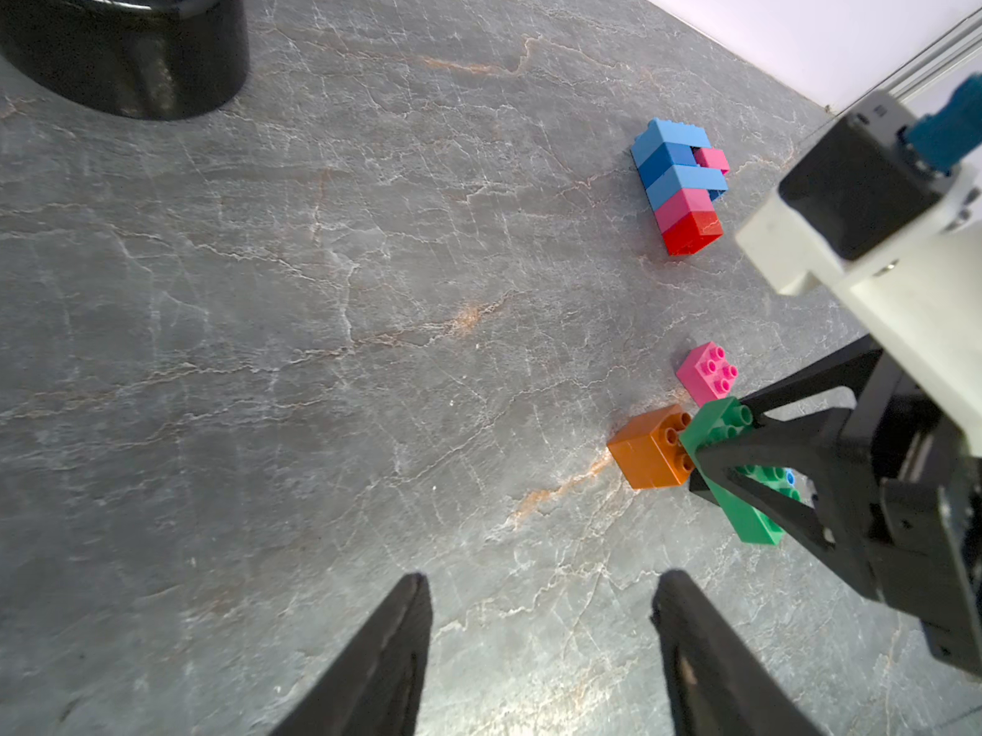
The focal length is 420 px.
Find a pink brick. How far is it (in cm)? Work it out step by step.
Location: (707, 375)
Endpoints: (686, 389), (726, 361)
Size in pixels = sqrt((726 - 686)^2 + (389 - 361)^2) = 49 px
Physical size: about 3.4 cm
Distance from the camera = focal length * physical size / size in pixels = 420 * 3.4 / 49 = 29.1 cm
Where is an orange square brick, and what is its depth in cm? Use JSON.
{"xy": [653, 461], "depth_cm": 23.2}
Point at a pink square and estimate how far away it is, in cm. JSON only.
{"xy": [711, 158], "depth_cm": 35.7}
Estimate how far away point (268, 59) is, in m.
0.220
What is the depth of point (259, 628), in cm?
15.6
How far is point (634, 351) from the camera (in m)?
0.293
